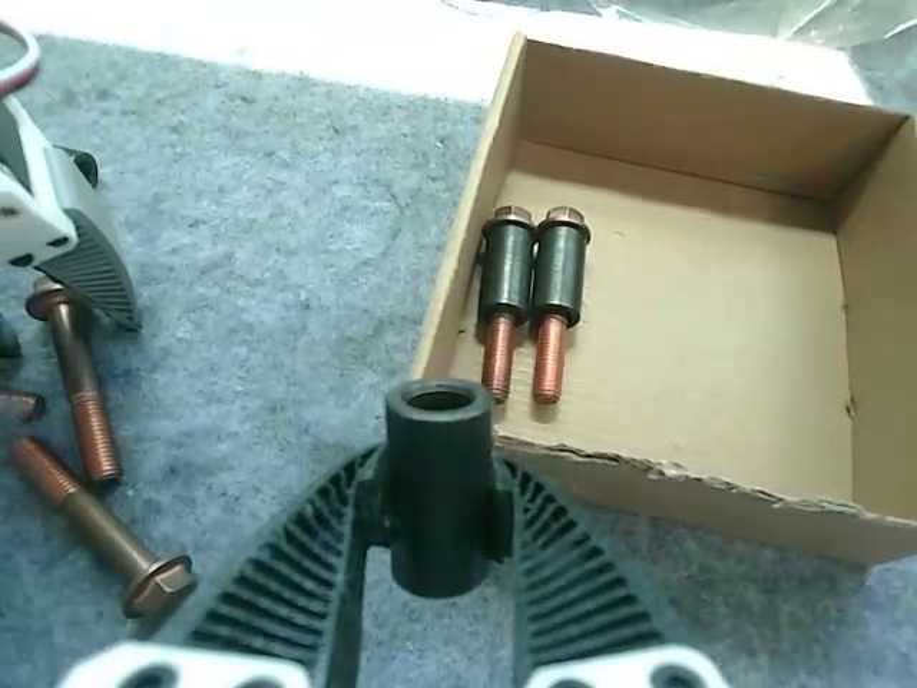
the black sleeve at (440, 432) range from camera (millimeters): 102
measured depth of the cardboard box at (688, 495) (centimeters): 17.6
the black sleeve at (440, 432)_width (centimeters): 2.2
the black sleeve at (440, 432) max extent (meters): 0.038
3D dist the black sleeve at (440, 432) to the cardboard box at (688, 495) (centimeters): 10.1
